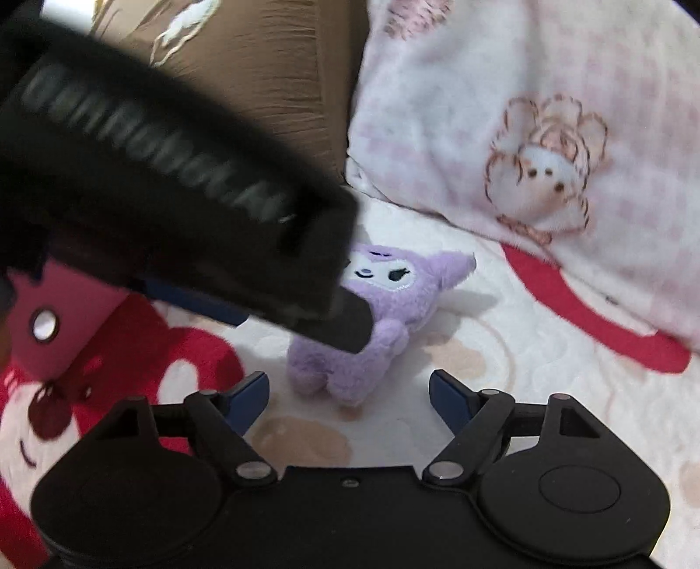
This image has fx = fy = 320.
[INFO] the point at [240, 409] compared to the point at [494, 212], nearer: point at [240, 409]
[INFO] the point at [141, 342] camera depth (mm): 170
[INFO] distance the point at [582, 244] to the point at [495, 310] (mm): 105
[INFO] the point at [356, 173] depth (from camera) (mm): 288
